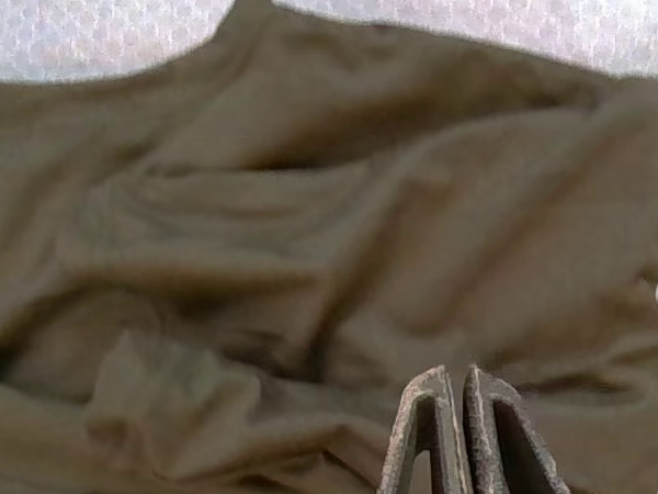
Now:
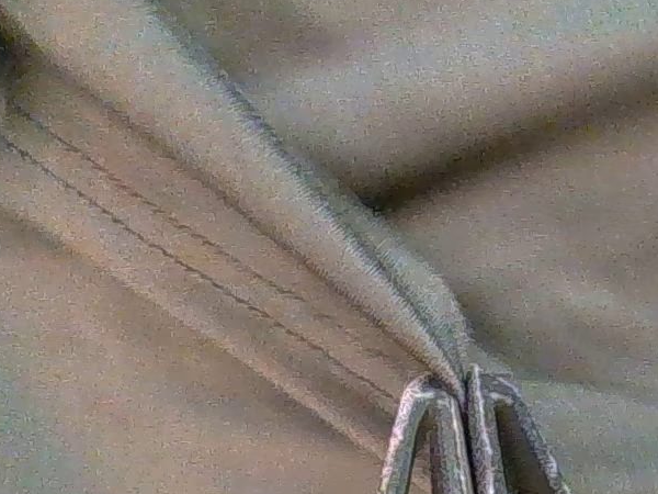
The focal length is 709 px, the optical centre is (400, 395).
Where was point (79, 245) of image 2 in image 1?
out of view
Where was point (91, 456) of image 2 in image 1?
out of view
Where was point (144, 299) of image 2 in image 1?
out of view
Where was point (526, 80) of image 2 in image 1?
out of view
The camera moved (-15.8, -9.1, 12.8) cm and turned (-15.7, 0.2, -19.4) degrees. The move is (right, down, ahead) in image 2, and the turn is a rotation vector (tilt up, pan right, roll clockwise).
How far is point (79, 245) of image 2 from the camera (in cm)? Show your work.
Same point in image 1: out of view, so can't triangulate
Depth by eye ≈ 13.5 cm
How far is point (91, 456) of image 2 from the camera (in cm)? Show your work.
Same point in image 1: out of view, so can't triangulate
Depth by eye ≈ 14.6 cm
